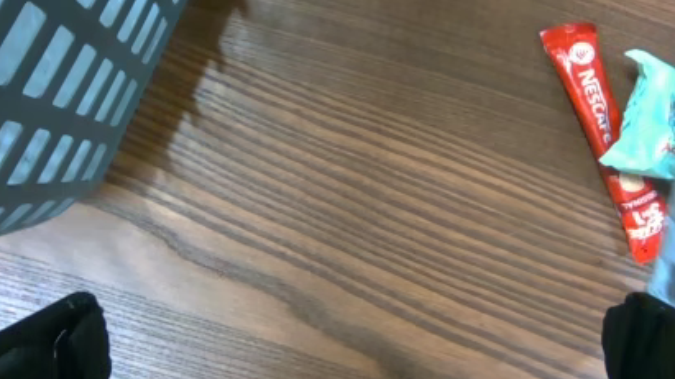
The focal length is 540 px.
Counting only the direction the gripper points, the red coffee stick is ahead of the jaw tips by 10.0 inches.
Relative to the end effector, the red coffee stick falls on the right.
Compared with the fingertips, the green packet at (642, 155) sits off to the side by 6.3 inches right.
From the lens, the green packet at (642, 155) is about 12.1 inches away.
